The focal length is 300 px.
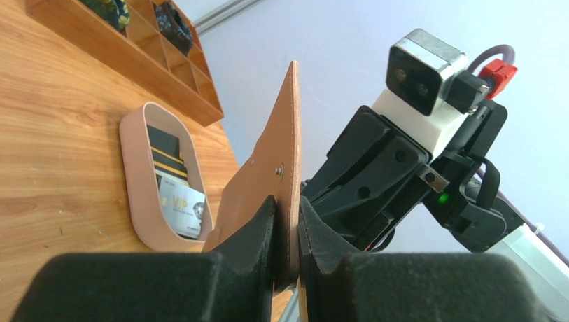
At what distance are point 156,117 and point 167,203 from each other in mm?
141

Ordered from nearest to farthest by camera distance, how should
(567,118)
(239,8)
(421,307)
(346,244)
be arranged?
(421,307), (346,244), (567,118), (239,8)

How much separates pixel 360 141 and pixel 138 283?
0.608 ft

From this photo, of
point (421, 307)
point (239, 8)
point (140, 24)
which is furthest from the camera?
point (239, 8)

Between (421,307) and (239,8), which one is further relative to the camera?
(239,8)

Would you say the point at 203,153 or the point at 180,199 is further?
the point at 203,153

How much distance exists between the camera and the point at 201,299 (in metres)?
0.032

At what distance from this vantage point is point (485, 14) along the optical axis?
26.73 inches

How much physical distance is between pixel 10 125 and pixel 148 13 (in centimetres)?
33.8

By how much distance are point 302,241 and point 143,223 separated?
0.899 feet

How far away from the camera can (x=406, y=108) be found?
0.206m

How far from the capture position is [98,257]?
0.035 m

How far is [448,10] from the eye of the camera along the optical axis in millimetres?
697

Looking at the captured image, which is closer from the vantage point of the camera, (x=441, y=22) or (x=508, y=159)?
(x=508, y=159)

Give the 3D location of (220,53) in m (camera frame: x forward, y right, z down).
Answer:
(0.817, -0.171, -0.289)

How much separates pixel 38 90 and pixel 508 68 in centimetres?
38.8

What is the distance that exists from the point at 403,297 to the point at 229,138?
78.5 cm

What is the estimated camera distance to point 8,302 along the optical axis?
0.647ft

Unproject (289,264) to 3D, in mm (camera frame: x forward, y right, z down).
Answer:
(105, 2, 36)

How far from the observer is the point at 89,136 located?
325 mm

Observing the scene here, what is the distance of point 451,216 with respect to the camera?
0.880 ft

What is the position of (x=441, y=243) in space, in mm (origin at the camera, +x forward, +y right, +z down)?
(678, 360, 190)

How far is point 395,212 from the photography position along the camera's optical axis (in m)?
0.218
